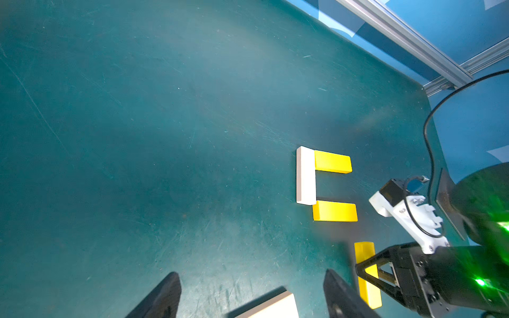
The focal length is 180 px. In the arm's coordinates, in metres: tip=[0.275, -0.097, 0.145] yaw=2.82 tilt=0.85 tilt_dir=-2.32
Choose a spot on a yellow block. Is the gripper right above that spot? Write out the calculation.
Yellow block: pixel (327, 211)
Going straight down, the gripper lands at: (205, 241)
Error right in the picture ≈ 0.186 m
Error up in the picture ≈ 0.034 m
Picture right, in the arm's axes = (cos(yaw), sin(yaw)) = (cos(2.82), sin(2.82)) = (-0.949, 0.316)
Picture up, in the arm's axes = (-sin(yaw), cos(yaw)) = (-0.316, -0.949)
Move = error right * picture right + error up * picture up = 0.186 * (-0.949, 0.316) + 0.034 * (-0.316, -0.949) = (-0.187, 0.027) m
Goal = tip + move = (0.275, -0.097) + (-0.187, 0.027) = (0.088, -0.070) m
Length of the move = sqrt((-0.187)^2 + 0.027^2) = 0.189 m
Lined up (within 0.02 m)? 0.189 >= 0.02, so no
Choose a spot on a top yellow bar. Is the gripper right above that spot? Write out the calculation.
Top yellow bar: pixel (331, 162)
Going straight down, the gripper lands at: (205, 241)
Error right in the picture ≈ 0.202 m
Error up in the picture ≈ 0.111 m
Picture right, in the arm's axes = (cos(yaw), sin(yaw)) = (cos(2.82), sin(2.82)) = (-0.949, 0.316)
Picture up, in the arm's axes = (-sin(yaw), cos(yaw)) = (-0.316, -0.949)
Move = error right * picture right + error up * picture up = 0.202 * (-0.949, 0.316) + 0.111 * (-0.316, -0.949) = (-0.227, -0.042) m
Goal = tip + move = (0.275, -0.097) + (-0.227, -0.042) = (0.048, -0.139) m
Length of the move = sqrt((-0.227)^2 + (-0.042)^2) = 0.231 m
Lined up (within 0.02 m)? 0.231 >= 0.02, so no
